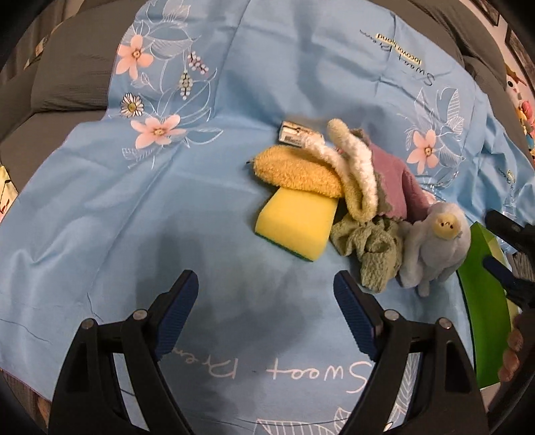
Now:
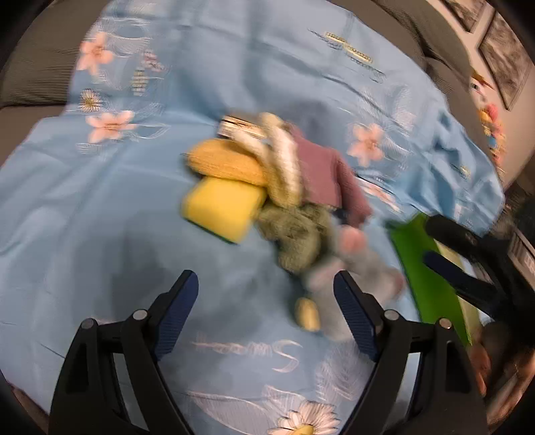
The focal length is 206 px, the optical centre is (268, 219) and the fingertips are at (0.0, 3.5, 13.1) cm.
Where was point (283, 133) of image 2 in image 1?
[356, 140]
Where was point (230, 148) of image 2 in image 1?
[300, 157]
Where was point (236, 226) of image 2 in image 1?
[313, 242]
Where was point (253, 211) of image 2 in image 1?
[331, 226]
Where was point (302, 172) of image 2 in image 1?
[377, 183]
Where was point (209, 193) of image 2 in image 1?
[284, 206]
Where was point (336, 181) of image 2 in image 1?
[403, 191]
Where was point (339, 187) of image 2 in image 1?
[405, 197]
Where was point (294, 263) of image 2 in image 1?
[375, 279]
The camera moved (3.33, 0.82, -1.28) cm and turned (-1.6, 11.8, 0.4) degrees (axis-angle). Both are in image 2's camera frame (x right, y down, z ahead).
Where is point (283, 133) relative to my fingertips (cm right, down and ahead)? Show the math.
Match in image 1: (356, 140)
Lens distortion: too large to triangulate
Estimated depth ≈ 19.4 cm
Right of the camera ≈ 1.5 cm
Down from the camera ≈ -8.6 cm
From the fingertips = (right, down, depth) - fingertips = (1.5, -8.6, 19.4) - (0.0, 3.5, 13.1) = (1.5, -12.1, 6.3) cm
Would closing now pinch that exact spot? no
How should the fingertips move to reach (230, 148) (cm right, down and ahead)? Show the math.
Match in image 1: (300, 157)
Lens distortion: too large to triangulate
Estimated depth ≈ 23.2 cm
Right of the camera ≈ -4.5 cm
Down from the camera ≈ -8.4 cm
From the fingertips = (right, down, depth) - fingertips = (-4.5, -8.4, 23.2) - (0.0, 3.5, 13.1) = (-4.5, -11.9, 10.1) cm
Would closing now pinch that exact spot? no
